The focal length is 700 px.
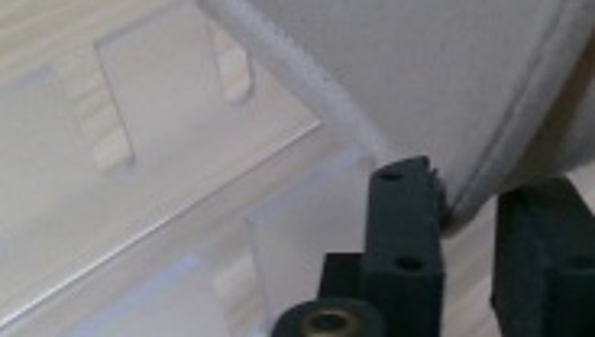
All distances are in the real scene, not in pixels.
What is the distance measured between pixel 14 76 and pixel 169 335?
15.5 cm

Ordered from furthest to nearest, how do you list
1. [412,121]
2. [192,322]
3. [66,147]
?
[66,147]
[192,322]
[412,121]

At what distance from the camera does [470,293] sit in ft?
0.635

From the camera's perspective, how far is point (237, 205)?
0.718 ft

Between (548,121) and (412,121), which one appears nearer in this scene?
(548,121)

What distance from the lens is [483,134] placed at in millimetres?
97

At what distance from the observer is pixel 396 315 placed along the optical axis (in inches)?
3.19

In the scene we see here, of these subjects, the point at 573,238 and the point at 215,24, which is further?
the point at 215,24

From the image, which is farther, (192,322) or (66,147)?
(66,147)

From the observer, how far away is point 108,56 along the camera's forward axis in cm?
17.6

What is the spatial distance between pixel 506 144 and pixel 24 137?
0.409 feet

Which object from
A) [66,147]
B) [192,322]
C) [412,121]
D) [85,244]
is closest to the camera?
[412,121]

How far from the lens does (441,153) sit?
0.116m

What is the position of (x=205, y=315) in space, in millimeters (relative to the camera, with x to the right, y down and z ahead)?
(-19, 32, 156)

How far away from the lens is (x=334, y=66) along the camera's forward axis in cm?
14.8

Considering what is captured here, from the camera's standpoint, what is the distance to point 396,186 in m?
0.105

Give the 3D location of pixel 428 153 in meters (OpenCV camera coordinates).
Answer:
(0.023, -0.003, 0.121)

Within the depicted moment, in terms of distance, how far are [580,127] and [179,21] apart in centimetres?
12.2

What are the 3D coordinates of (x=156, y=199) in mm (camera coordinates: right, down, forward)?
(-40, 9, 215)

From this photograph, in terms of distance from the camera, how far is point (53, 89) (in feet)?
0.569

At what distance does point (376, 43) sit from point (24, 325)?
13.3 centimetres

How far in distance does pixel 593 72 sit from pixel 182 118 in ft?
0.468
